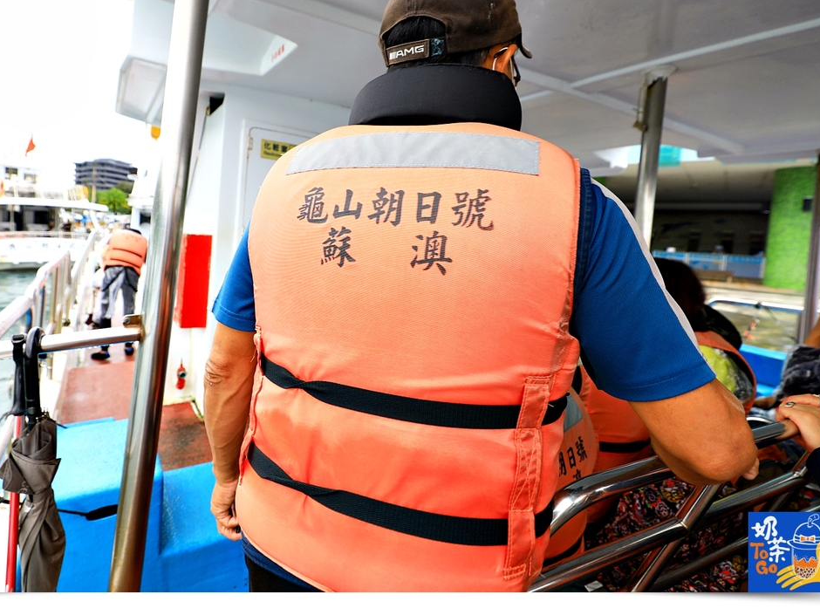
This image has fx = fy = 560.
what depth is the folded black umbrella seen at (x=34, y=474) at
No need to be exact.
about 159 centimetres
